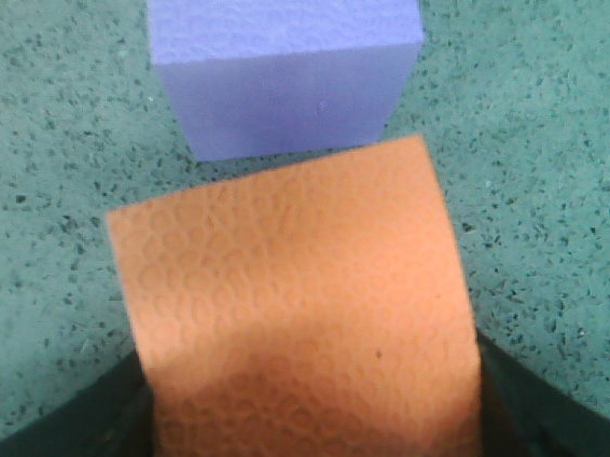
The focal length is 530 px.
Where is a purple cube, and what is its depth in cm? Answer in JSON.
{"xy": [264, 75], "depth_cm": 12.3}
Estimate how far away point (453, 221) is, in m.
0.17
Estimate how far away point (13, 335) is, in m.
0.16
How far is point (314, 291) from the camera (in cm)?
9.2
